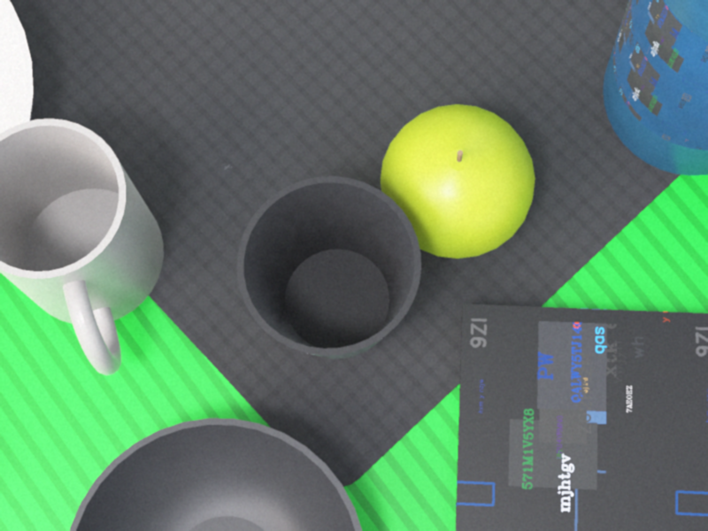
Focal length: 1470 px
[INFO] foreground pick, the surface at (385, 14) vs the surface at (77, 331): surface at (77, 331)
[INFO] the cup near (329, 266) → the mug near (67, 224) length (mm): 133
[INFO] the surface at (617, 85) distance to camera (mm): 702
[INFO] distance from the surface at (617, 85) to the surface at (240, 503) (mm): 268
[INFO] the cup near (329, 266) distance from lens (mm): 722
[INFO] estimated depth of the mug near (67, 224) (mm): 733
